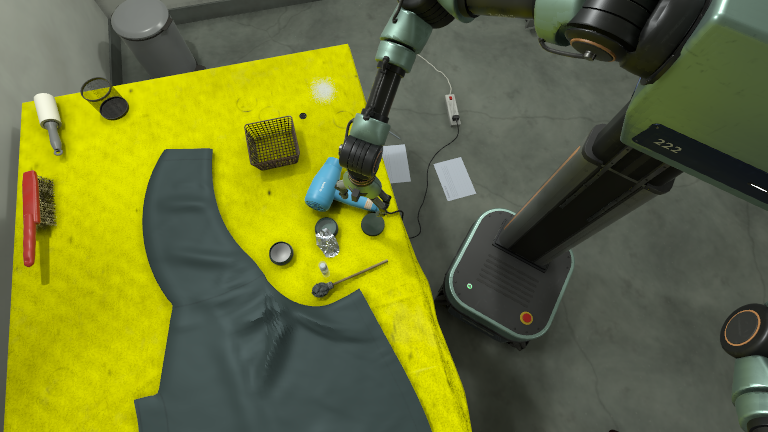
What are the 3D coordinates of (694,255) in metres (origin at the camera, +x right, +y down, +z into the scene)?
(1.451, 0.185, 1.898)

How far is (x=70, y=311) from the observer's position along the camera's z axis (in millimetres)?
1027

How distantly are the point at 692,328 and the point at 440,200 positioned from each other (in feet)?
4.035

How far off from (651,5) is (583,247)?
1594 millimetres

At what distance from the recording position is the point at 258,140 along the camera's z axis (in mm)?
1222

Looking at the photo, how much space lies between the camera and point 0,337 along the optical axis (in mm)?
1069

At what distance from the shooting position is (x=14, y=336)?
100.1 cm

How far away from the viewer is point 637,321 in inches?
70.05

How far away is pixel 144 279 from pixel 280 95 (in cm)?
66.1

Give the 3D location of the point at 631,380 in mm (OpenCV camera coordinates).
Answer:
(1030, 685, 1691)

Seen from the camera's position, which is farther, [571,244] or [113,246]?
[571,244]

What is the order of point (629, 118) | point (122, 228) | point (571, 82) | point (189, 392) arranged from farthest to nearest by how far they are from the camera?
point (571, 82) > point (122, 228) > point (189, 392) > point (629, 118)

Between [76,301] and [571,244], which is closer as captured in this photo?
[76,301]

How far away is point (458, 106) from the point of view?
7.080 ft

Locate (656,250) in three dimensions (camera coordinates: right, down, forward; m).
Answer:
(1.275, 0.161, 1.901)

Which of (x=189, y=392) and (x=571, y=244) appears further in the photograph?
(x=571, y=244)

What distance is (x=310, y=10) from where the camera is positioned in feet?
7.767

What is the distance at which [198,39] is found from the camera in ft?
7.427

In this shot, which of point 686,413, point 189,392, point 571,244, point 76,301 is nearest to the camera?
point 189,392

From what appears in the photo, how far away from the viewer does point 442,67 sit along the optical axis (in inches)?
88.51

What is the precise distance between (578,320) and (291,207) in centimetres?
136.1

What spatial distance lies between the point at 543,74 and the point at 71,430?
2.437 metres

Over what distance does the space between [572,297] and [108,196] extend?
1.795 metres
